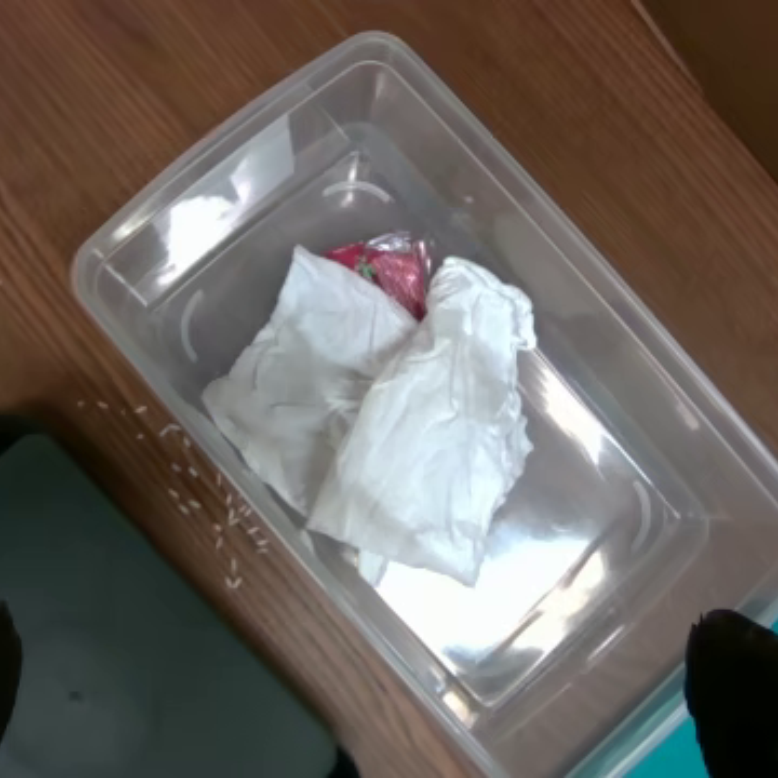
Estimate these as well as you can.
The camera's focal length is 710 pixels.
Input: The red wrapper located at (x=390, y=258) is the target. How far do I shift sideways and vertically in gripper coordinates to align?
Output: 18 mm to the right; 33 mm down
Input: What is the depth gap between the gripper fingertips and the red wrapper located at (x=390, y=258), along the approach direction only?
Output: About 309 mm
